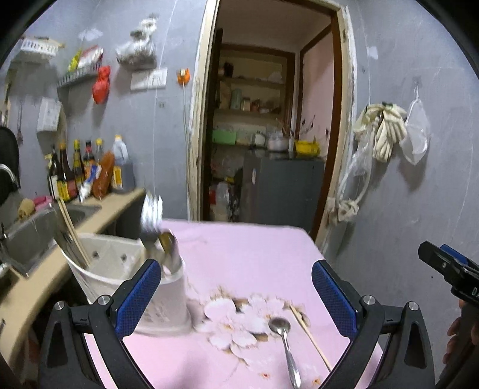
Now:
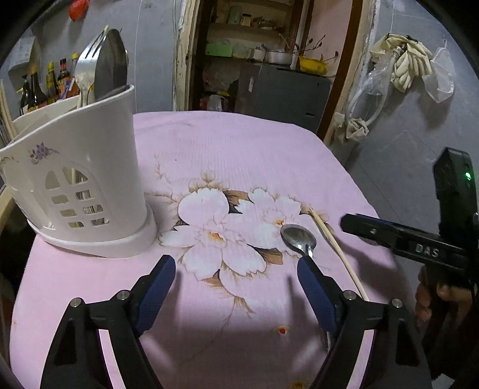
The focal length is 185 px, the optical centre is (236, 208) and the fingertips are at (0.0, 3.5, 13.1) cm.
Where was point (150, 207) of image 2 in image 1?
[188, 310]
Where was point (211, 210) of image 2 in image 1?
[225, 311]
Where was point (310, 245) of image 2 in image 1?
[286, 329]
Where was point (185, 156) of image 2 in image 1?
[205, 270]
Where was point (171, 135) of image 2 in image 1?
[193, 250]
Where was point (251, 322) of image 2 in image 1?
[248, 370]
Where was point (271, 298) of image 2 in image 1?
[259, 358]
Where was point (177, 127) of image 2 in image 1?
[197, 244]
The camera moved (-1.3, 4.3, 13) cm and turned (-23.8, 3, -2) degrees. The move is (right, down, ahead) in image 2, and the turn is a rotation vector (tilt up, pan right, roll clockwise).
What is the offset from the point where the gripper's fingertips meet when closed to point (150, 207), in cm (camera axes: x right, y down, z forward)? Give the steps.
Same point in image 1: (188, 310)
Lens distortion: too large to triangulate
Estimated depth ~ 16.4 cm
Right of the camera ~ -8.2 cm
Down from the camera ~ -0.1 cm
From the fingertips = (right, down, depth) - fingertips = (-8.2, -0.1, 16.4) - (0.0, 3.5, 13.1) = (-8.2, -3.6, 3.3) cm
Would the fingertips close on that exact spot? no
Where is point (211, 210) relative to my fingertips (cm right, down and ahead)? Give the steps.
Same point in image 1: (225, 311)
Lens distortion: too large to triangulate
Estimated depth ~ 18.7 cm
Right of the camera = (x - centre x) * depth / focal length = (211 - 236) * 18.7 / 185 = -2.5 cm
Down from the camera = (y - centre y) * depth / focal length = (210 - 208) * 18.7 / 185 = 0.2 cm
From the fingertips = (right, down, depth) - fingertips = (-2.5, 0.2, 18.7) - (0.0, 3.5, 13.1) = (-2.5, -3.3, 5.6) cm
Would the fingertips close on that exact spot? no
